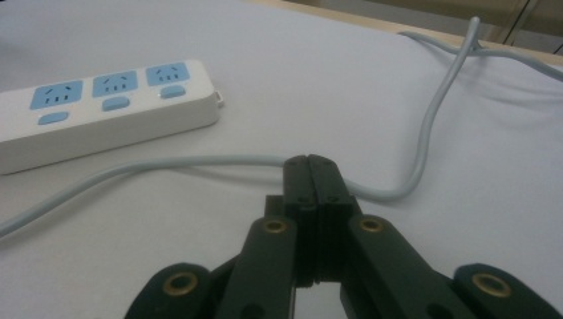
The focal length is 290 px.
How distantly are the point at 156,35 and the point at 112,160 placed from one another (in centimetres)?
22.3

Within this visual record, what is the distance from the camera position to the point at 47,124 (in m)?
0.200

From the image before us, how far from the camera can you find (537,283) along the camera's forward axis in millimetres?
159

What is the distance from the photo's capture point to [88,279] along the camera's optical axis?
0.508ft

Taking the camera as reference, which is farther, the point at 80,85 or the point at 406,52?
the point at 406,52

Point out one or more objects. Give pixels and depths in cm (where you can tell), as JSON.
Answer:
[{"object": "strip", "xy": [100, 110], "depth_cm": 21.1}, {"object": "cable", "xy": [199, 162]}]

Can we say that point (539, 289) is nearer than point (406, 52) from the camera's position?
Yes

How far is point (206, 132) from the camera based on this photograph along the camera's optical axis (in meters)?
0.240

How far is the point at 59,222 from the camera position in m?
0.178

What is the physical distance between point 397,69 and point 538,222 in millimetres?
196

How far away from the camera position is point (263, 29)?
38.4 cm

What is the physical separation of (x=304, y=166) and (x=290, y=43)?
0.940 ft

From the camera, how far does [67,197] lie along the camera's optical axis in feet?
0.583

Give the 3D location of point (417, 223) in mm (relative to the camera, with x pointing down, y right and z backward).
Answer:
(40, 88, -183)

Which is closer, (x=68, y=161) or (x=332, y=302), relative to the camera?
(x=332, y=302)

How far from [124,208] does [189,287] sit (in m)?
0.155

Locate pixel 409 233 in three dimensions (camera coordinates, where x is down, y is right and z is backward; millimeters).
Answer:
(45, 80, -178)

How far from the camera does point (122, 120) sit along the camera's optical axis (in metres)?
0.211
